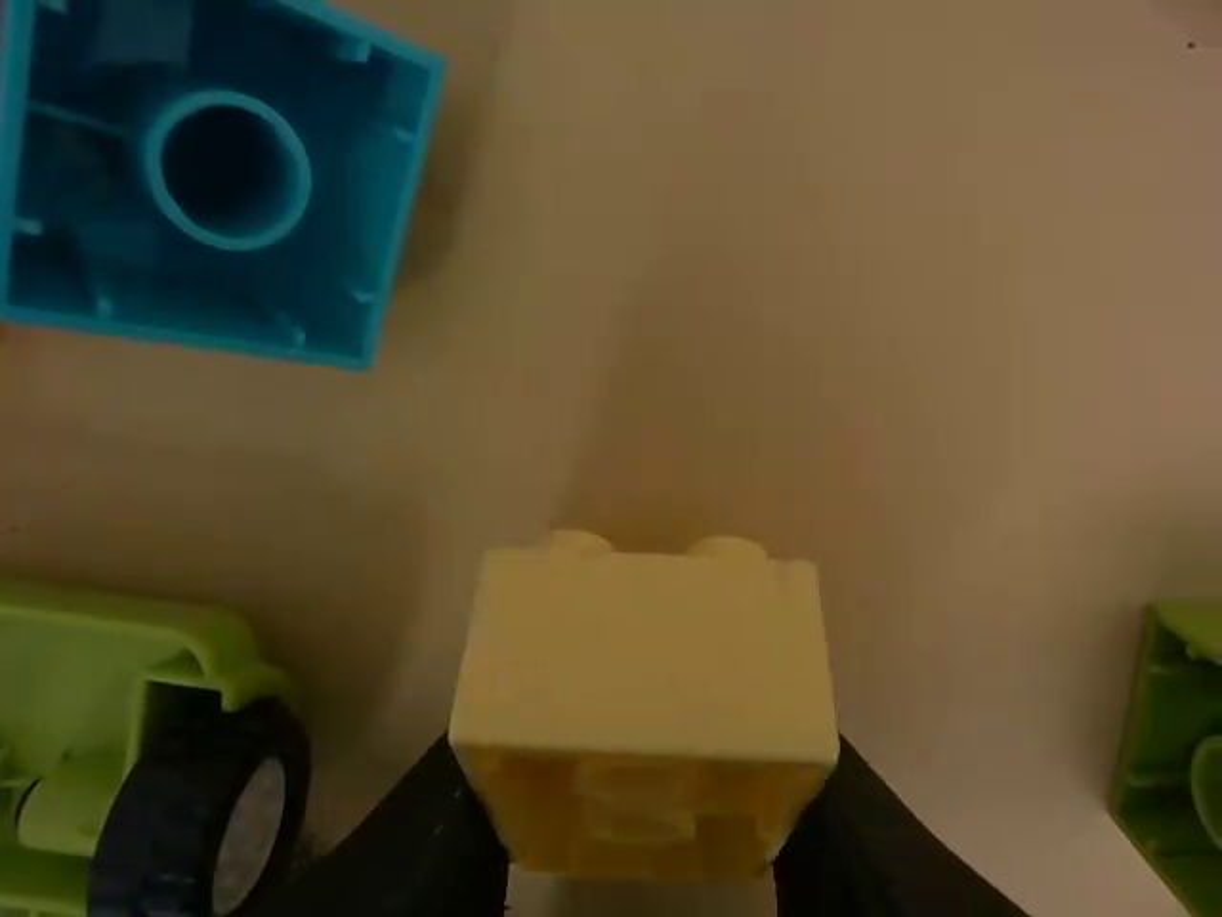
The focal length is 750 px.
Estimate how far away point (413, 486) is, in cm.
9.5
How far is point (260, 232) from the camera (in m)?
0.069
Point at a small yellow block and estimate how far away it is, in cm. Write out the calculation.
Pixel: (642, 725)
Opposite edges: (457, 700), (833, 714)
Apparent size = √((833 - 457)² + (714 - 700)²) = 376 px
Physical size ≈ 3.2 cm
Distance = focal length · physical size / apparent size = 750 · 3.2 / 376 = 6.4 cm
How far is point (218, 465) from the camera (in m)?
0.096
